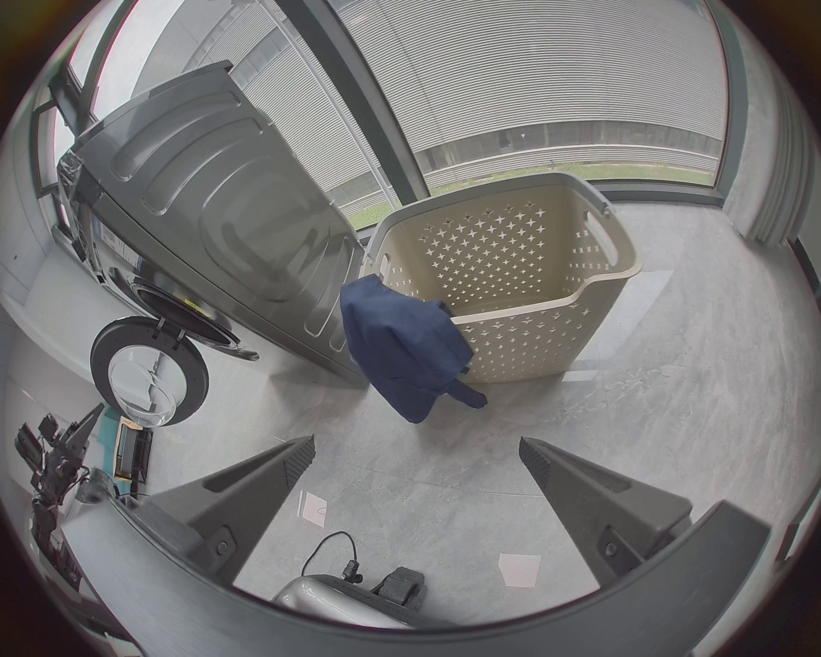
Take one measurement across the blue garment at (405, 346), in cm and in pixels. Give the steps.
Actual size ≈ 14.7 cm
Edge pixels: (356, 361), (459, 331)
Size in pixels = √((459 − 356)² + (361 − 331)²) = 107 px
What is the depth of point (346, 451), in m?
0.574
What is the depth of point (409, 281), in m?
0.490
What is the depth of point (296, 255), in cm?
42.3
